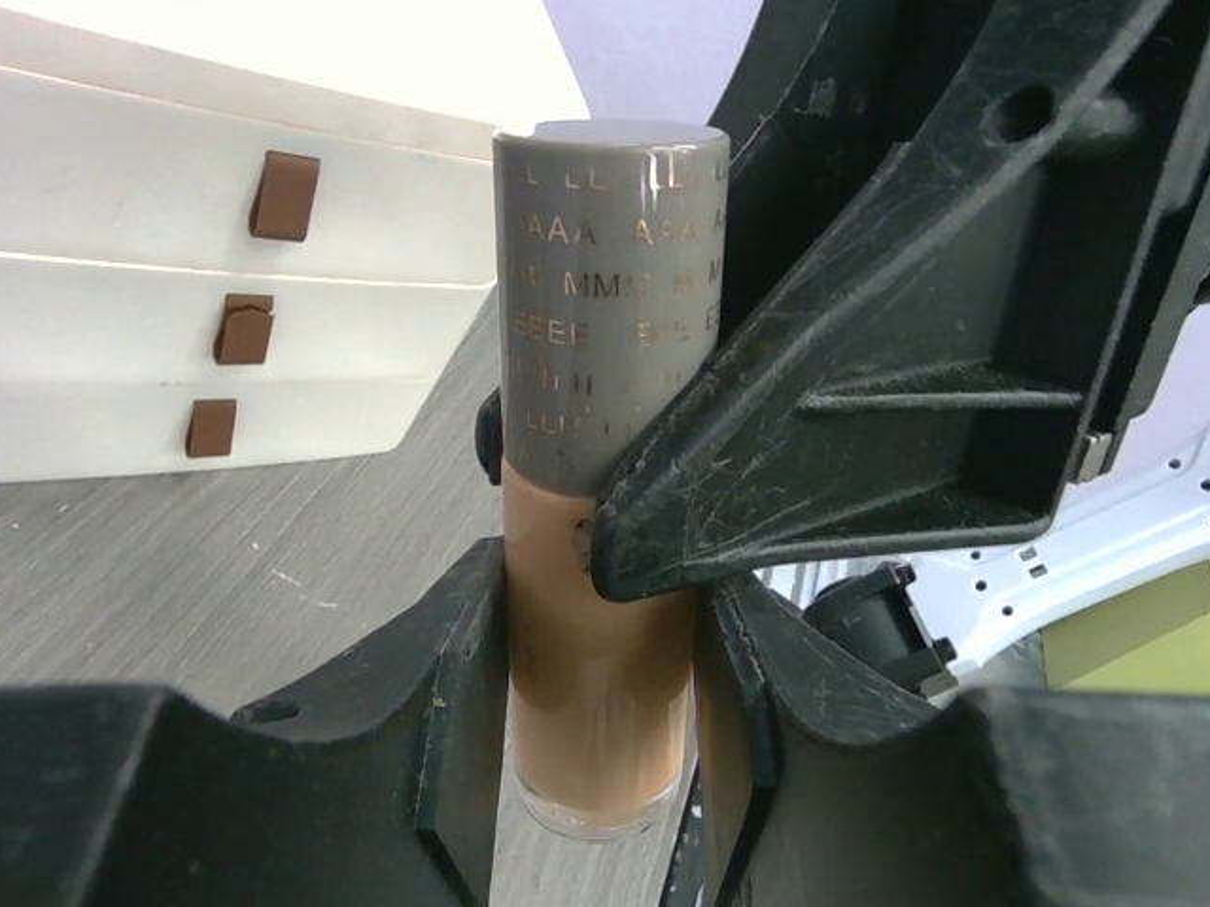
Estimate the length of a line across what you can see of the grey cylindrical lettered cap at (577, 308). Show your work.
Actual size ≈ 2.8 cm
Edges: (501, 308), (717, 308)
Size in the image = 717 - 501 = 216 px
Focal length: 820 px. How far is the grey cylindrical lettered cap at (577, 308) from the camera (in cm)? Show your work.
Distance = focal length * actual size / size in the image = 820 * 2.8 / 216 = 10.6 cm
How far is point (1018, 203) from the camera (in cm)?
12.0
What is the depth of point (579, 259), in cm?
9.5
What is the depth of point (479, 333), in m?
0.65
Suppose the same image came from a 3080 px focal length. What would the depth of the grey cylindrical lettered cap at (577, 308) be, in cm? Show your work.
Distance = focal length * actual size / size in the image = 3080 * 2.8 / 216 = 39.9 cm
